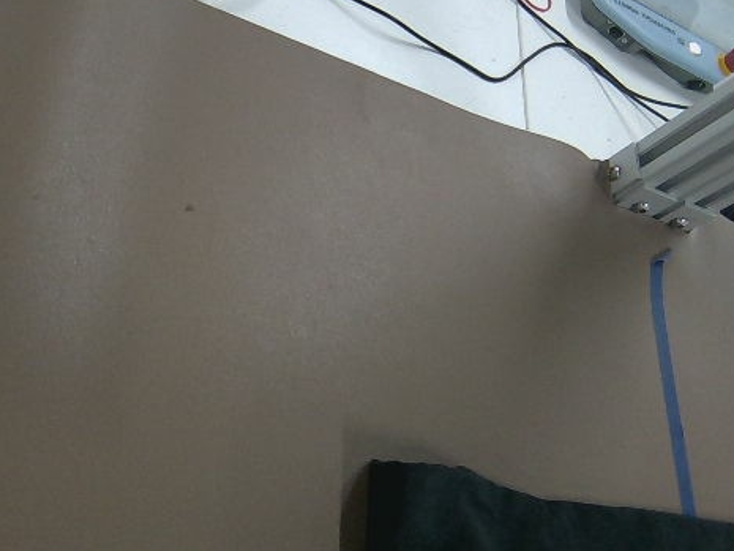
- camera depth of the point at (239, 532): 26.6 cm.
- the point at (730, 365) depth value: 44.7 cm.
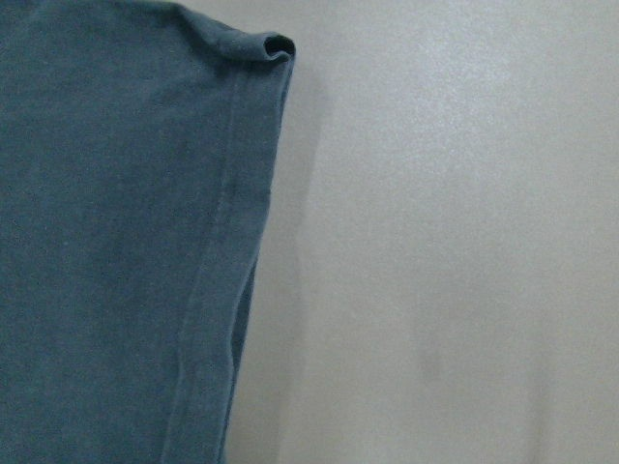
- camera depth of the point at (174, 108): 19.2 cm.
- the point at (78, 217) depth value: 18.6 cm.
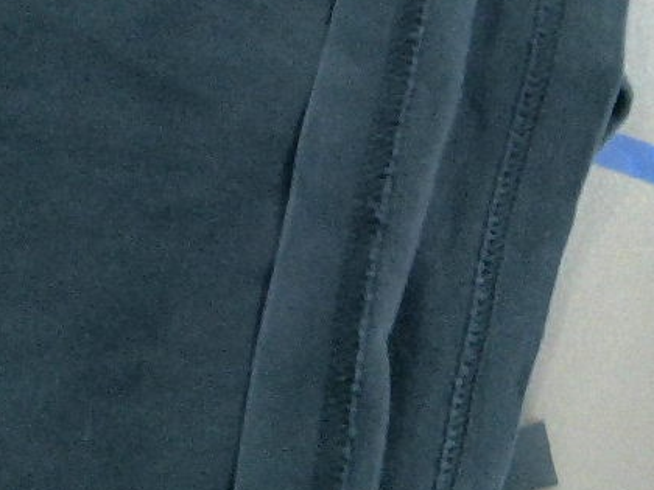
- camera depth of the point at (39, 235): 14.9 cm.
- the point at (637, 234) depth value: 18.6 cm.
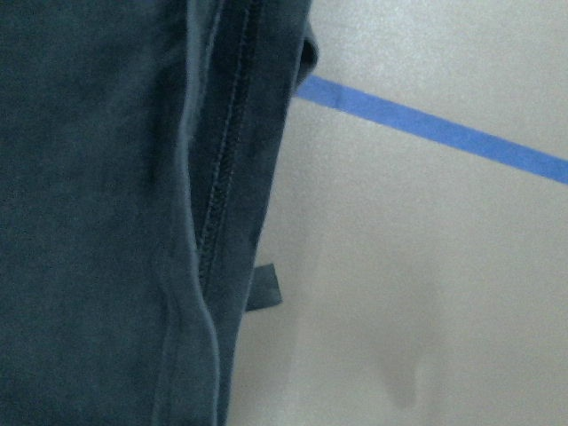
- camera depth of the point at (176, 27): 14.2 cm.
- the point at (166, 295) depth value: 14.2 cm.
